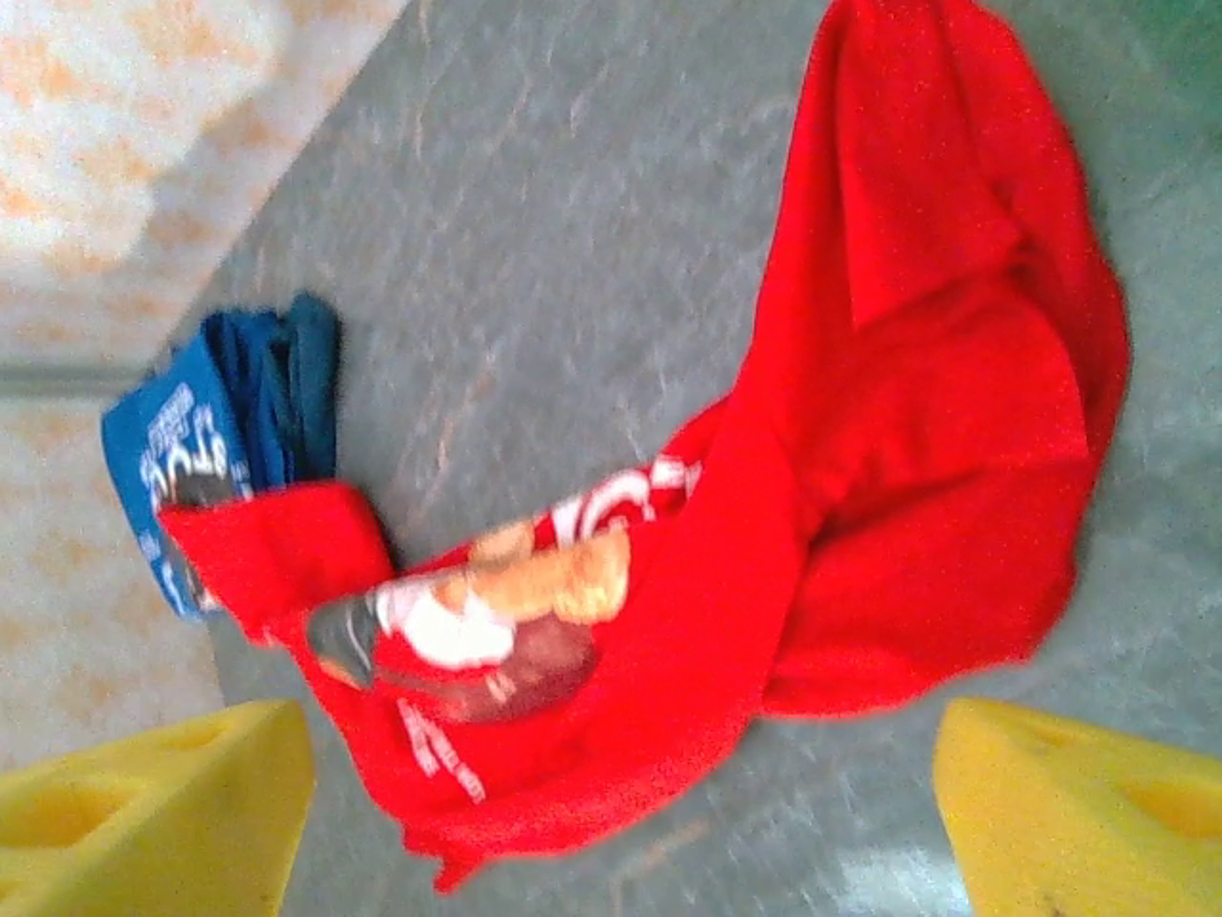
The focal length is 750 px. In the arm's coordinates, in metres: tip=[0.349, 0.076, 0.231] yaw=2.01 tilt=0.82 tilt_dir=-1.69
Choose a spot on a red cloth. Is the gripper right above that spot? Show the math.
Red cloth: at (867, 545)
Where the gripper would land: (1032, 536)
Error right in the picture ≈ -0.053 m
Error up in the picture ≈ -0.008 m
Picture right, in the arm's axes = (cos(yaw), sin(yaw)) = (cos(2.01), sin(2.01)) = (-0.425, 0.905)
Picture up, in the arm's axes = (-sin(yaw), cos(yaw)) = (-0.905, -0.425)
Move = error right × picture right + error up × picture up = -0.053 × (-0.425, 0.905) + (-0.008) × (-0.905, -0.425) = (0.030, -0.045) m
Goal = tip + move = (0.349, 0.076) + (0.030, -0.045) = (0.379, 0.031) m
Distance to move = √(0.030² + (-0.045)²) = 0.054 m
Lined up (within 0.02 m)? 0.054 ≥ 0.02, so no
